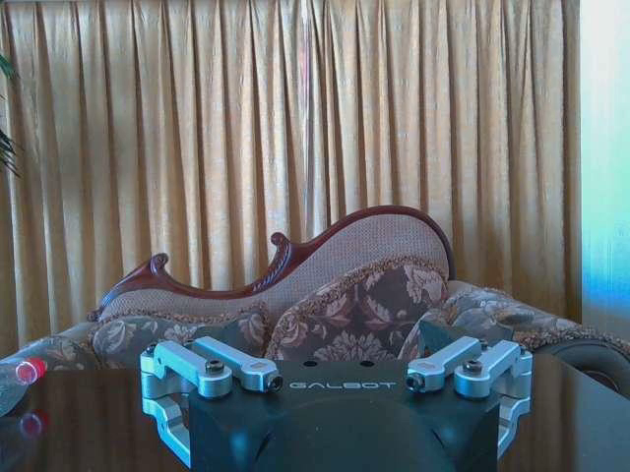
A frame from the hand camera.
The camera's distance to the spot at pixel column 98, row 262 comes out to 2.34 m.
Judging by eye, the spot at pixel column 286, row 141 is 2.28 m from the camera.
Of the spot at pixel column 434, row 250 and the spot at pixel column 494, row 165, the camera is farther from the spot at pixel column 494, row 165.
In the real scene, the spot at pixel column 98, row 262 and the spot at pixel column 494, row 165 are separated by 2.49 m, point to point.
